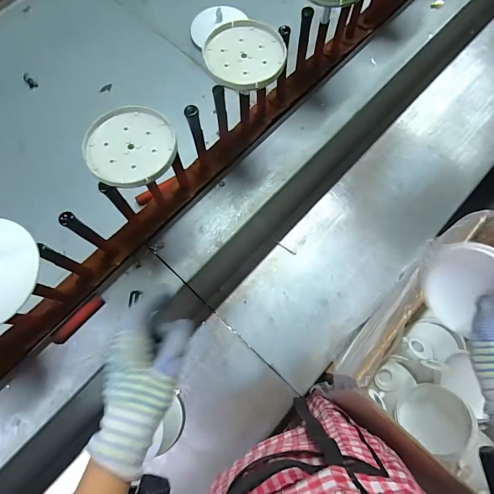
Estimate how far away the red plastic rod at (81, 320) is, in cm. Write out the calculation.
Edge pixels: (53, 343), (101, 297)
True size ~ 10.5 cm
Apparent size = sqrt((101 - 53)**2 + (343 - 297)**2) = 66 px
Focal length ~ 330 px
Distance = focal length * true size / apparent size = 330 * 10.5 / 66 = 52.5 cm
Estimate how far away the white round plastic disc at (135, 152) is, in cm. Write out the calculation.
Edge pixels: (82, 147), (177, 147)
True size ~ 11.8 cm
Apparent size = 177 - 82 = 95 px
Distance = focal length * true size / apparent size = 330 * 11.8 / 95 = 41.0 cm
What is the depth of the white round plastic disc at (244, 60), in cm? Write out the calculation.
Edge pixels: (202, 54), (287, 54)
True size ~ 11.5 cm
Apparent size = 287 - 202 = 85 px
Distance = focal length * true size / apparent size = 330 * 11.5 / 85 = 44.6 cm
